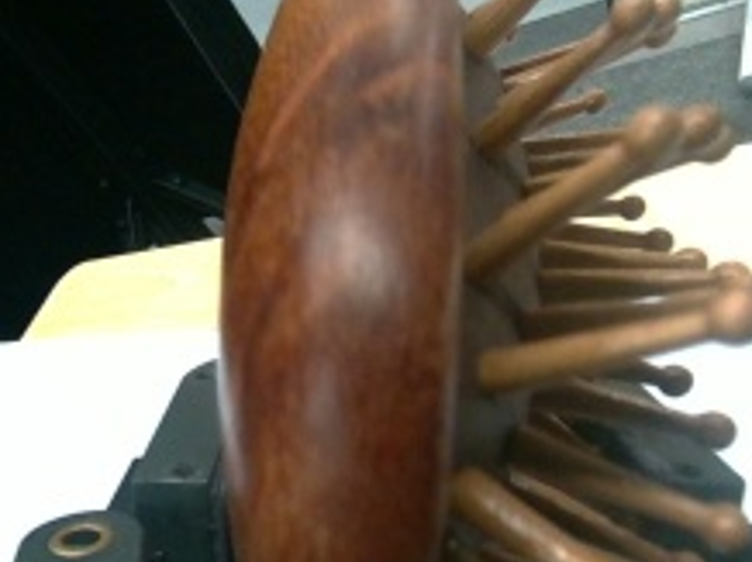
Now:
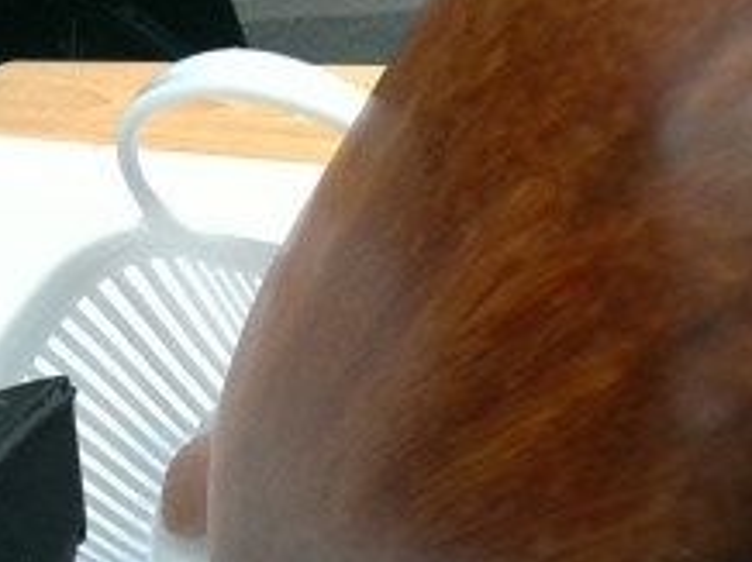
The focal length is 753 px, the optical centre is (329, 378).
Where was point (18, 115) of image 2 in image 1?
[96, 311]
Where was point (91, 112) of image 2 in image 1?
[159, 295]
